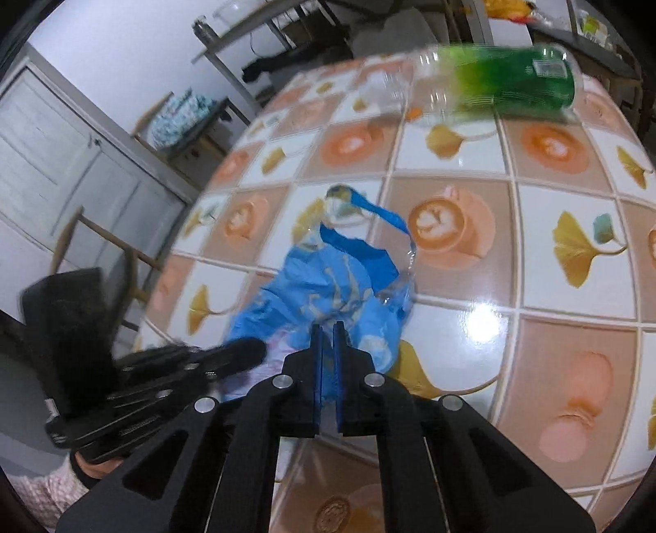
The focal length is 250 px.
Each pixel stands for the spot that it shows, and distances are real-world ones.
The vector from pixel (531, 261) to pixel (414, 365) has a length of 0.092m.
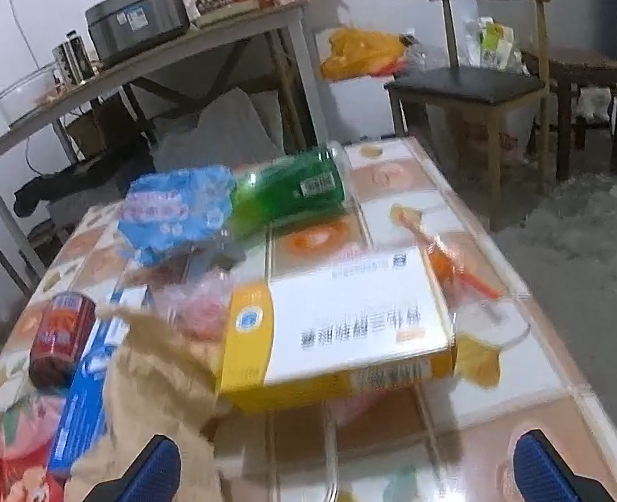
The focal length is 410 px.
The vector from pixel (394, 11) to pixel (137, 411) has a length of 2.262m.
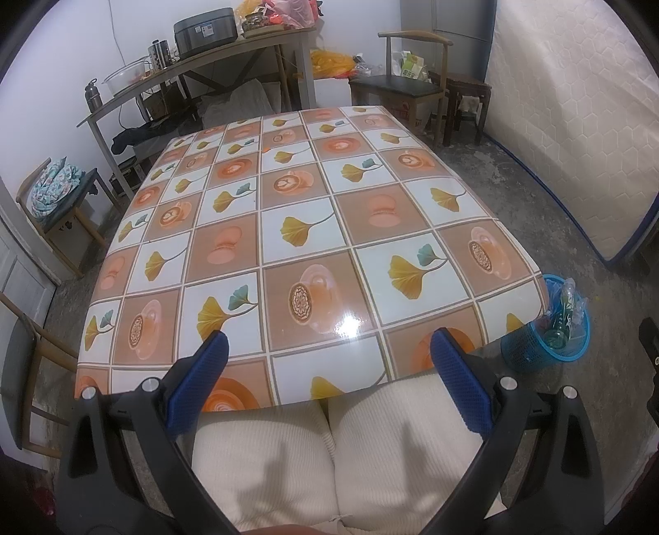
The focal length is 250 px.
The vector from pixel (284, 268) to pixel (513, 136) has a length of 1.741m.
